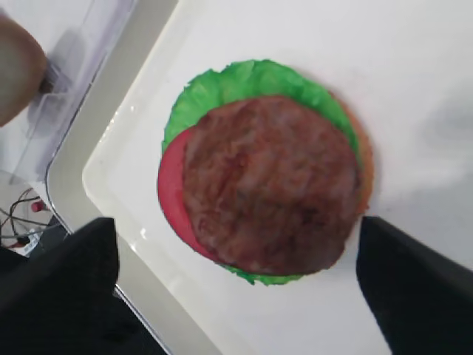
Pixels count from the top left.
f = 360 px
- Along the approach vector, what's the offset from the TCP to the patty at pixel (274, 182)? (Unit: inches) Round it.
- about 1 in
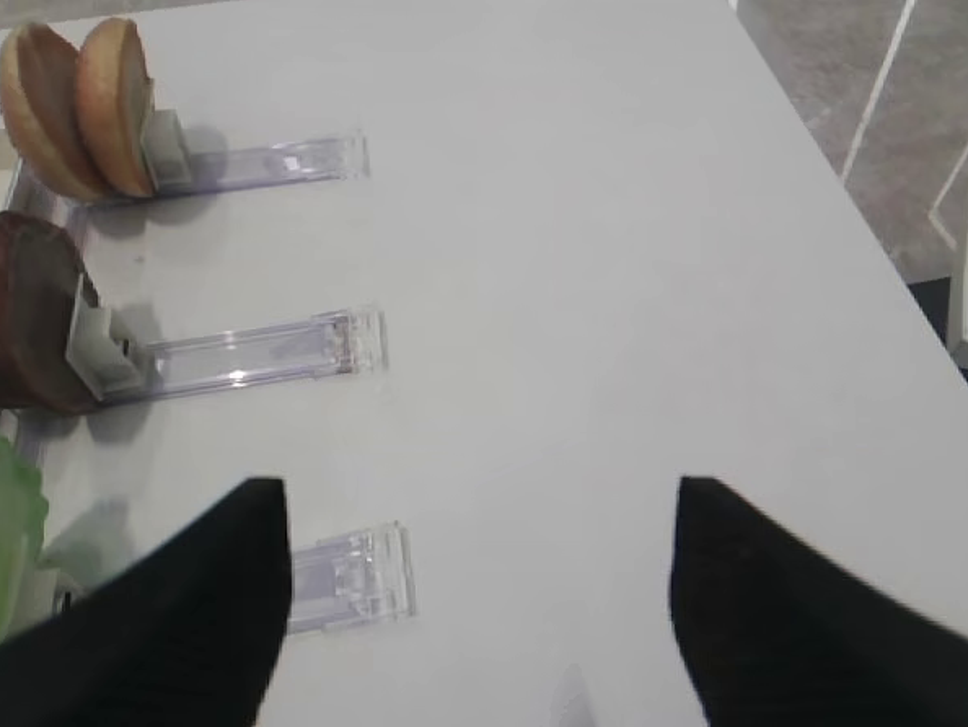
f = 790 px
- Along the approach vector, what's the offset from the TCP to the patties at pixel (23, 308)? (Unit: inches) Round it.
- about 9 in
